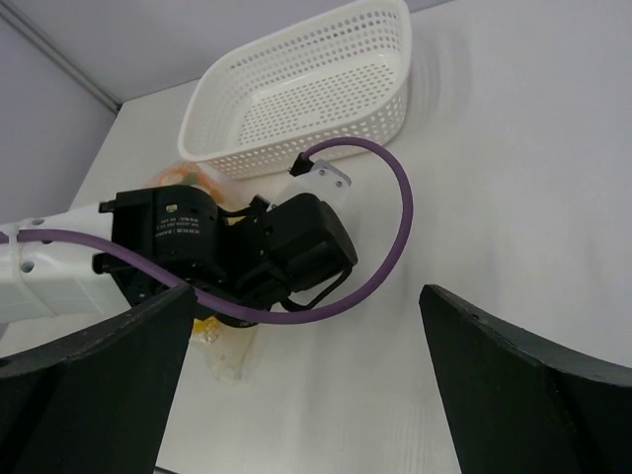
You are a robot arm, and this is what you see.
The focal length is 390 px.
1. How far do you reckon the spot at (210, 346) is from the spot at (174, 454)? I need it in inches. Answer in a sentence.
Measured point to point, the spot at (210, 346) and the spot at (174, 454) are 5.0 in apart.
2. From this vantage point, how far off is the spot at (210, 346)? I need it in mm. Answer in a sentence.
The z-distance from the camera to the spot at (210, 346) is 488 mm.
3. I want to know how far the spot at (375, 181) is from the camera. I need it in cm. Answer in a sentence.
In camera coordinates, the spot at (375, 181) has a depth of 49.4 cm.
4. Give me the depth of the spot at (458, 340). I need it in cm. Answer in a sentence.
Seen from the camera, the spot at (458, 340) lies at a depth of 11.2 cm.
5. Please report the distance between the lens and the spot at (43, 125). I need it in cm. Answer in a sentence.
The spot at (43, 125) lies at roughly 85.1 cm from the camera.
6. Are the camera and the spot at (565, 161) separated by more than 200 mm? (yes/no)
Yes.
